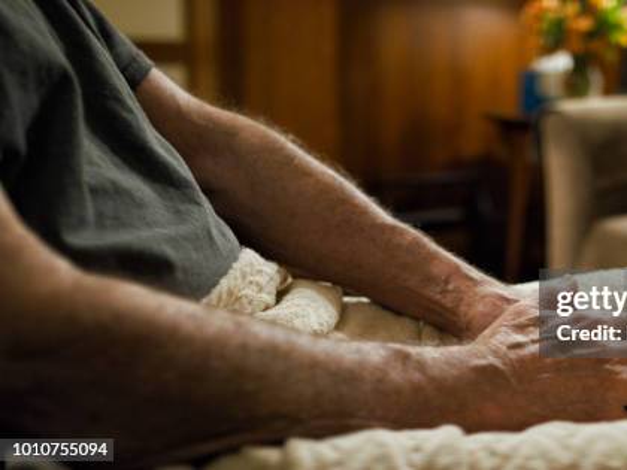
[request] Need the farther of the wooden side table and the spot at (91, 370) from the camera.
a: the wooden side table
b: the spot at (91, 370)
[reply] a
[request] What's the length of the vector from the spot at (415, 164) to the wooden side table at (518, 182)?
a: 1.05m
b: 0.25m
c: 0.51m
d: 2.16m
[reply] c
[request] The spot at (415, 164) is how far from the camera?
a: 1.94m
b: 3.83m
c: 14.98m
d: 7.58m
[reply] b
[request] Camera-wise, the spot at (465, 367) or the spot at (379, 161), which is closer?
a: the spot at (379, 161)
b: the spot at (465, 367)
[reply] b
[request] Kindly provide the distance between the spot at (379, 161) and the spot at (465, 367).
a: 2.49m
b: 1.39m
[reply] a
